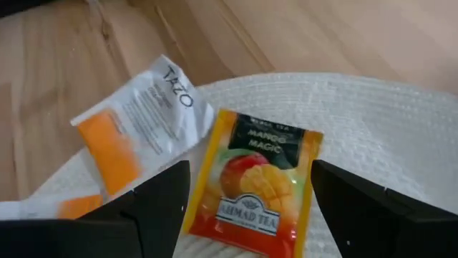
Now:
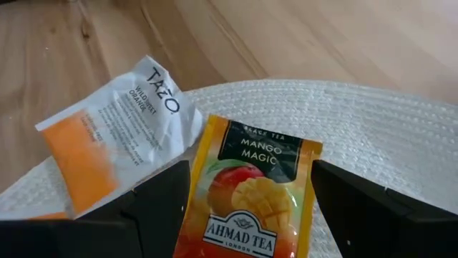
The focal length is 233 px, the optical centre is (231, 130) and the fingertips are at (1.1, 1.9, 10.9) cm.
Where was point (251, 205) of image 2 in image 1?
[257, 189]
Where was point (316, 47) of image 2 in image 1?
[322, 40]
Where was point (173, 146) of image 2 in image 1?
[188, 137]
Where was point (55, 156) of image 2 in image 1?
[89, 147]
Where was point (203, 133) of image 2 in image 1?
[214, 126]
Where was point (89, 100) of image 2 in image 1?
[113, 97]
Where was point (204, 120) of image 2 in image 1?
[215, 114]
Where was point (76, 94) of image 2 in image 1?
[101, 91]
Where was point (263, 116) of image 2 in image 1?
[270, 108]
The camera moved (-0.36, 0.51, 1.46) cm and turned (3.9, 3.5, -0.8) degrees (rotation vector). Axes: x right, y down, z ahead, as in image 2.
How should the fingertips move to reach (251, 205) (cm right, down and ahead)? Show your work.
Match in image 1: (257, 189)
Lens distortion: small
Without the rotation = (257, 189) rotated by (-3.9, -3.5, 0.8) degrees = (242, 206)
Disparity in x = 242 − 251 = -9 px, too small to triangulate
Depth ≈ 11.7 cm
Right of the camera = (x − centre x) × depth / focal length = (251 − 231) × 11.7 / 233 = 1.0 cm
Down from the camera = (y − centre y) × depth / focal length = (205 − 130) × 11.7 / 233 = 3.8 cm
From the fingertips = (right, down, depth) − fingertips = (1.0, 3.8, 11.7) − (1.1, 1.9, 10.9) = (-0.1, 1.9, 0.8) cm
Between the fingers? no
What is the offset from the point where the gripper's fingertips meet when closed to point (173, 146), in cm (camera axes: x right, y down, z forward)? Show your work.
Match in image 1: (188, 137)
Lens distortion: small
Without the rotation = (188, 137) rotated by (-3.9, -3.5, 0.8) degrees = (173, 152)
Disparity in y = 152 − 146 = 6 px, too small to triangulate
Depth ≈ 13.5 cm
Right of the camera = (x − centre x) × depth / focal length = (173 − 231) × 13.5 / 233 = -3.4 cm
Down from the camera = (y − centre y) × depth / focal length = (146 − 130) × 13.5 / 233 = 0.9 cm
From the fingertips = (right, down, depth) − fingertips = (-3.4, 0.9, 13.5) − (1.1, 1.9, 10.9) = (-4.5, -1.0, 2.6) cm
Between the fingers? no
